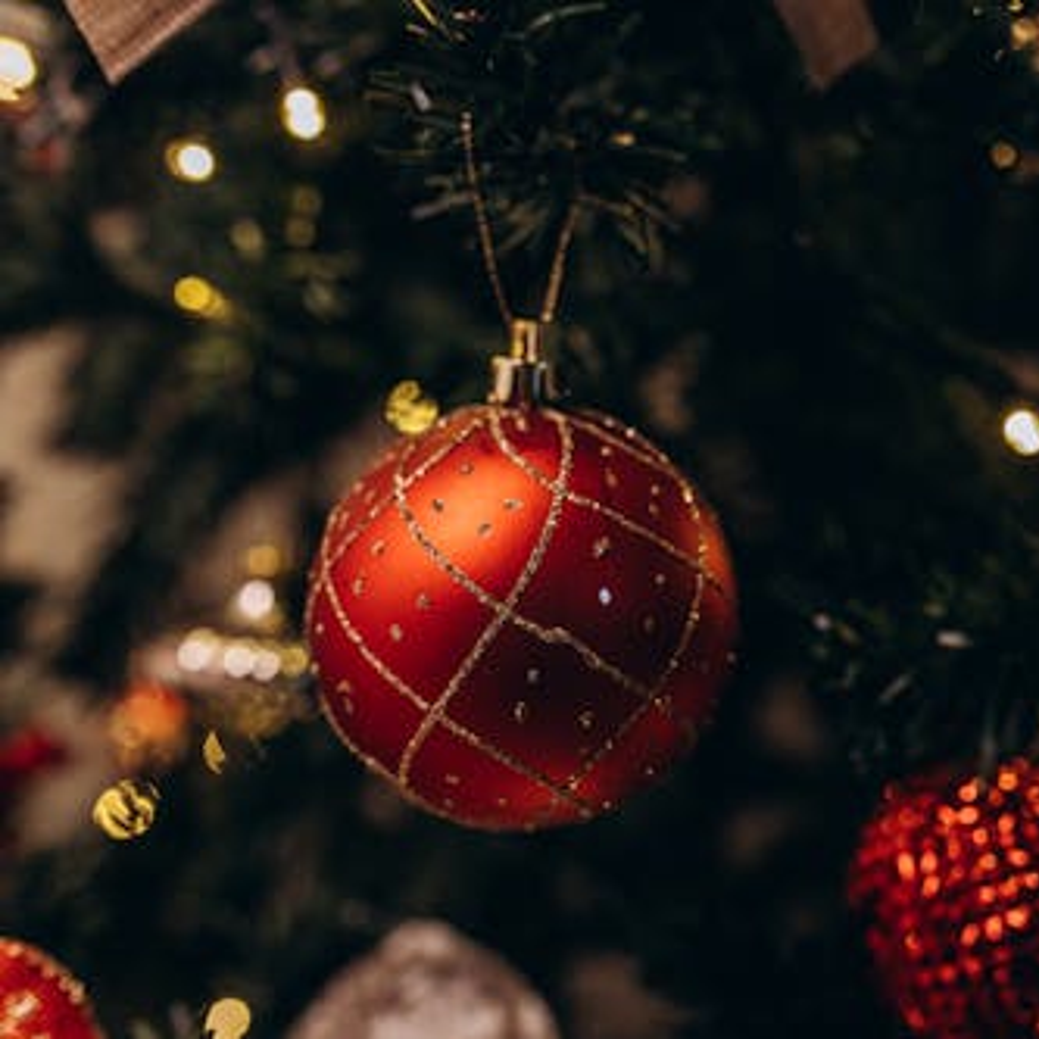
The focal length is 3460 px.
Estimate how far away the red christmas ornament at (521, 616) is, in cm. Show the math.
Edge pixels: (305, 616), (738, 616)
Physical span ≈ 7.9 cm
Span in the image = 738 - 305 = 433 px
Distance = focal length * physical span / span in the image = 3460 * 7.9 / 433 = 63.1 cm
